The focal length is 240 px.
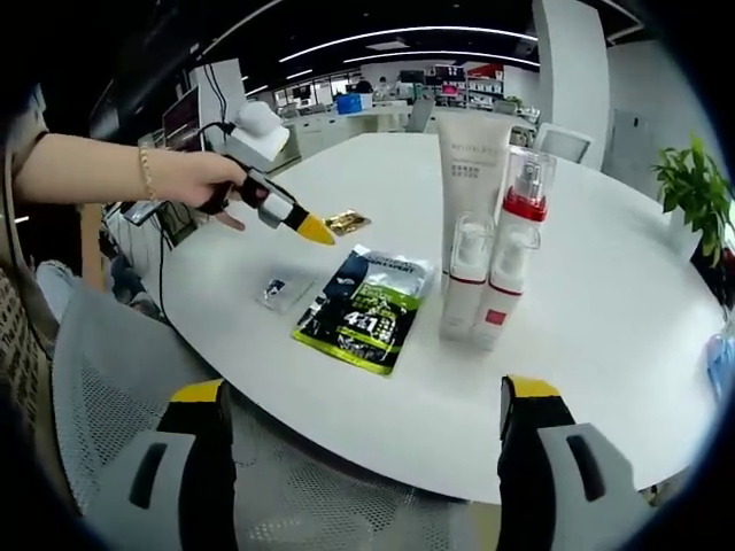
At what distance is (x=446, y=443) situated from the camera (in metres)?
0.14

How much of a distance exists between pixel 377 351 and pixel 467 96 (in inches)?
198.25

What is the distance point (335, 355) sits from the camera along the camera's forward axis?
0.22 metres

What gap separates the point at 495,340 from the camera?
186 millimetres

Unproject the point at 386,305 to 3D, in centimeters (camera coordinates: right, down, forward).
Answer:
(2.3, 3.2, 25.3)

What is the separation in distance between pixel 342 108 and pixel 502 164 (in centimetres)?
283.2

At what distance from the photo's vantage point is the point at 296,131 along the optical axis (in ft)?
8.53

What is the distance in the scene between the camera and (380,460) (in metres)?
0.14

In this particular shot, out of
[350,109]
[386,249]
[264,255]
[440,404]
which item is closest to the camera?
[440,404]

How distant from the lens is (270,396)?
193 millimetres

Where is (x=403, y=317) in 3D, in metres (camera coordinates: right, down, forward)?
(0.039, 0.042, 0.240)

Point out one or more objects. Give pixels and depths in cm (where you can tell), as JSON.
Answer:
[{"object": "small clear sachet", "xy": [279, 289]}, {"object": "grey mesh chair", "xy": [115, 379]}, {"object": "black-and-green pouch", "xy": [368, 309], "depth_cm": 25.3}, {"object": "gold sachet", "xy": [345, 222], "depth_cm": 40.4}, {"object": "tall white tube", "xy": [477, 172], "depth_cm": 16.3}, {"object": "round white table", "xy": [597, 287]}]

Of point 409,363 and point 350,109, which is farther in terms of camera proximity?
point 350,109

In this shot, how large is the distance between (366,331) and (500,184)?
0.592ft

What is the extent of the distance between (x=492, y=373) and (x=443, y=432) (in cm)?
6.8

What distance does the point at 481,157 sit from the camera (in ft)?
0.51

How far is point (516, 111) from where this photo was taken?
256.2cm

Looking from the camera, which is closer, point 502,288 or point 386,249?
point 502,288
